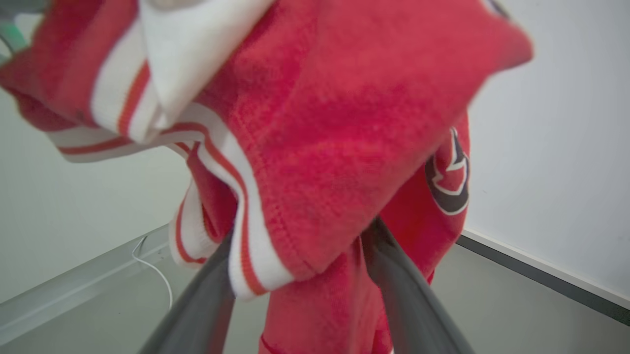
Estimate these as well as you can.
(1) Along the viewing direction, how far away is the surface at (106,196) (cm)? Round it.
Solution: The surface at (106,196) sits about 59 centimetres away.
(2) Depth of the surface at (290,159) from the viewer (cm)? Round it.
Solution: Somewhere near 7 centimetres.
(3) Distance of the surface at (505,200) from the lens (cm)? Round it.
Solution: Roughly 61 centimetres.
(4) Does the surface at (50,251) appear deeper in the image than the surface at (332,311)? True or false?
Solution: True.
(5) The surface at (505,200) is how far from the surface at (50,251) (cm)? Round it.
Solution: 113 centimetres
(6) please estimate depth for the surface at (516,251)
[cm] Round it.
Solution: Estimated at 62 centimetres.
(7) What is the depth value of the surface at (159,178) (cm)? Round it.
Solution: 66 centimetres or so.
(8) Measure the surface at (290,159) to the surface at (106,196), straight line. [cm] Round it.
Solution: ~74 centimetres
